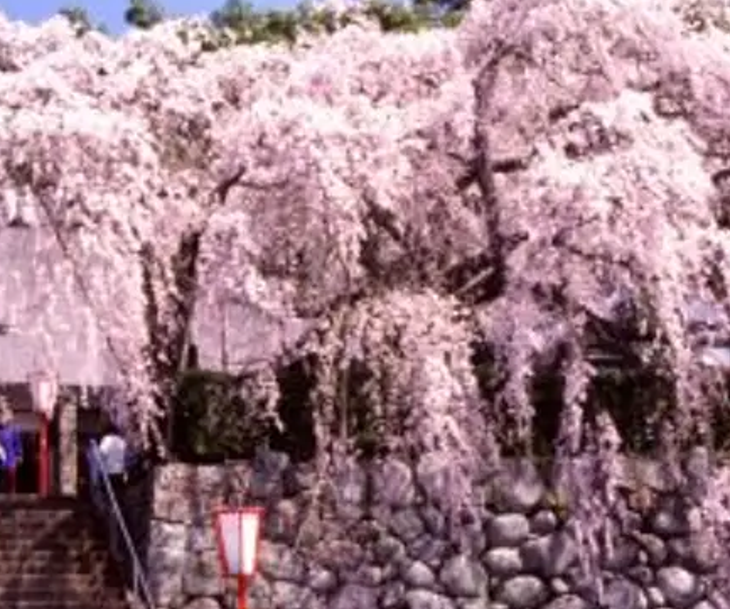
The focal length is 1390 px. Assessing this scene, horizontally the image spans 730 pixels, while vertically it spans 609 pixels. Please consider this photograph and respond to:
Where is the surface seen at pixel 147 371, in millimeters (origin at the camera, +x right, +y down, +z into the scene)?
(-2321, 718, 14802)

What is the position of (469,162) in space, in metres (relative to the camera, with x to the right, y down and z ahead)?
(1.19, -1.62, 15.87)

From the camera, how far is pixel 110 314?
14.6 metres

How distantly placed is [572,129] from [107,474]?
21.2 feet

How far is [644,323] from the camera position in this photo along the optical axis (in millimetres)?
14948

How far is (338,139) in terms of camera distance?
14.7 m

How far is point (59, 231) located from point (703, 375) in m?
7.14

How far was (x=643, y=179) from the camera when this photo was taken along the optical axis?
14423 millimetres

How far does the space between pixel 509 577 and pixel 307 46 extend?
22.7 ft

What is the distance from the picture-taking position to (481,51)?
15.9 metres

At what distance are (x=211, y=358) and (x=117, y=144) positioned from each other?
290cm

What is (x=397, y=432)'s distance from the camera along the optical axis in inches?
586

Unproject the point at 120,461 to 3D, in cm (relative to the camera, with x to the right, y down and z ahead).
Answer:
(-293, 187, 1663)

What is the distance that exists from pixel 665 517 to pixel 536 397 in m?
1.91

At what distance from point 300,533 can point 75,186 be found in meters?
4.34

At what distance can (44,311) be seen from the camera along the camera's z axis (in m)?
15.5

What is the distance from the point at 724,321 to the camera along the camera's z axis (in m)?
15.3

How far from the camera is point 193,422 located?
15.2 meters
